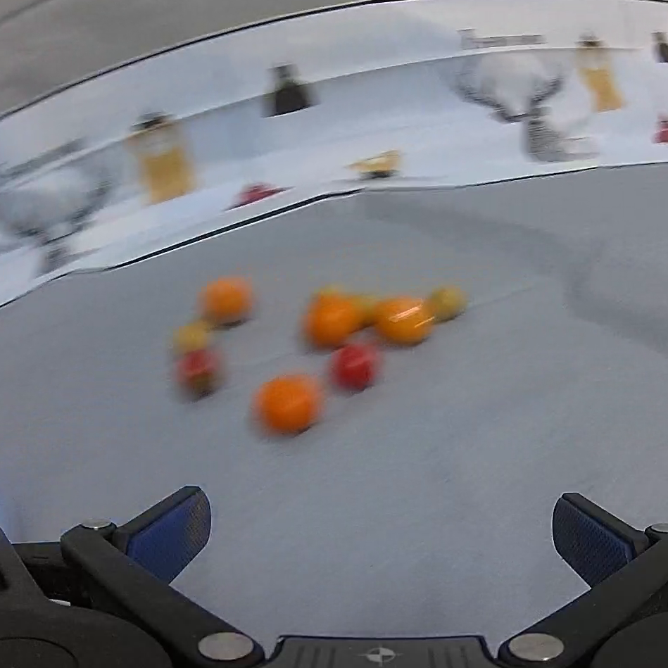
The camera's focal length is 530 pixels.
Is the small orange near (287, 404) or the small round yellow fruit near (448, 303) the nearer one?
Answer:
The small orange is the nearer one.
